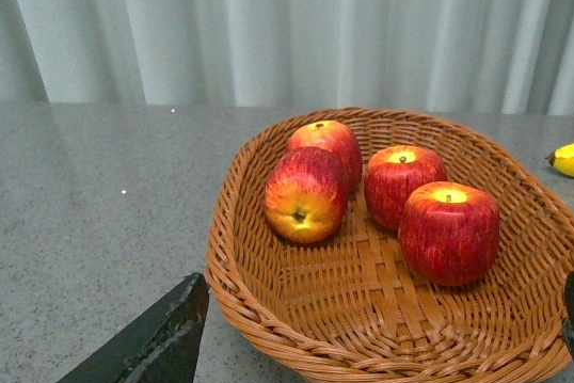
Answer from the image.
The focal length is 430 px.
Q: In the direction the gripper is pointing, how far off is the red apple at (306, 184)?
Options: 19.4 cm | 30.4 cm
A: 19.4 cm
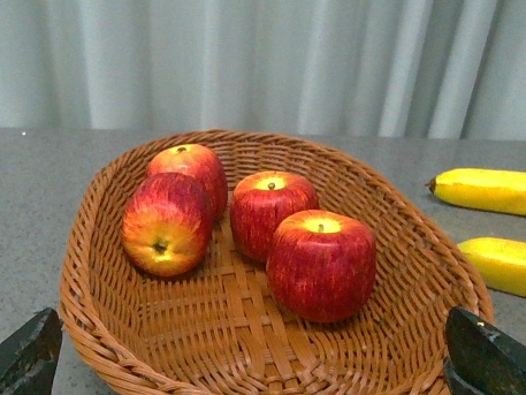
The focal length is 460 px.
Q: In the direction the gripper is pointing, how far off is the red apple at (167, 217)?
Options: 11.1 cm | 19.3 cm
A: 19.3 cm
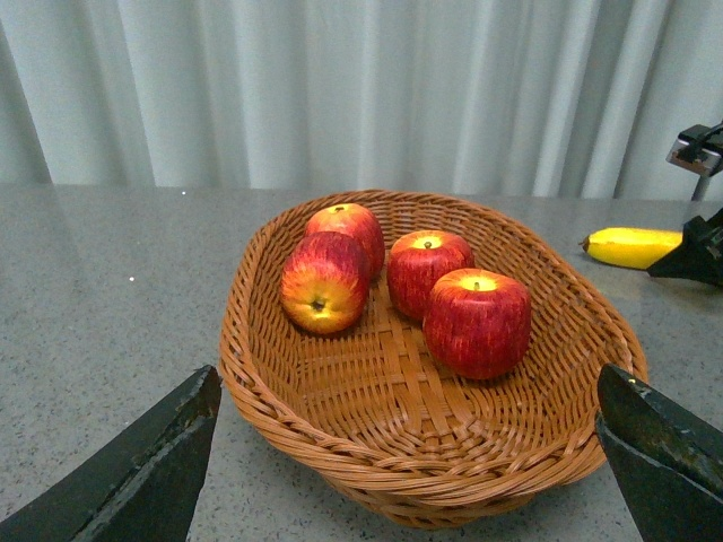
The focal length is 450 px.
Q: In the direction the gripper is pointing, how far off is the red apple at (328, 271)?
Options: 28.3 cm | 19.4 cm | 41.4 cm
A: 19.4 cm
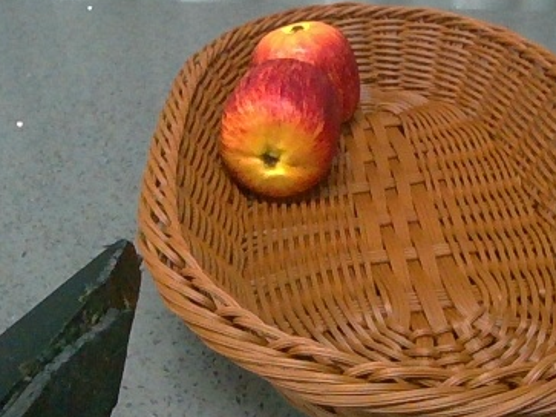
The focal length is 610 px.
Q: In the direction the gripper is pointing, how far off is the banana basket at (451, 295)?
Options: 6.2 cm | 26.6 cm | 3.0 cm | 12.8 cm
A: 12.8 cm
